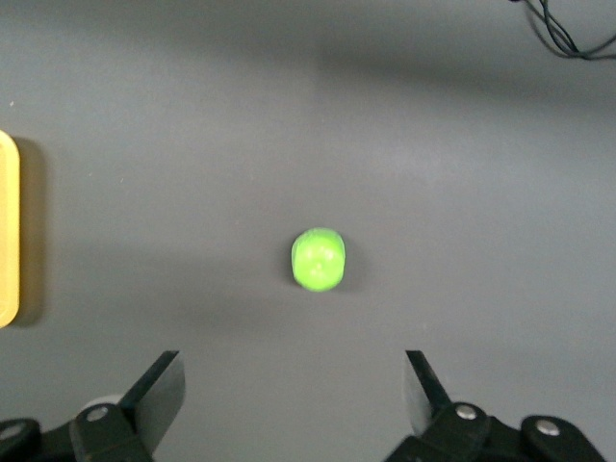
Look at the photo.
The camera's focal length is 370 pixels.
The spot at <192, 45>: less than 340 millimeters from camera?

Nope

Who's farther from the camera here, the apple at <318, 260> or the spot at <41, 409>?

spot at <41, 409>

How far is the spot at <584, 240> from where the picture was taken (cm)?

49.1

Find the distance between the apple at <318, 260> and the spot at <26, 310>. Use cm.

42.6

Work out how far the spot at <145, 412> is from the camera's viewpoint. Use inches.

4.6

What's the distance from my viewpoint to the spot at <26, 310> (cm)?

52.0

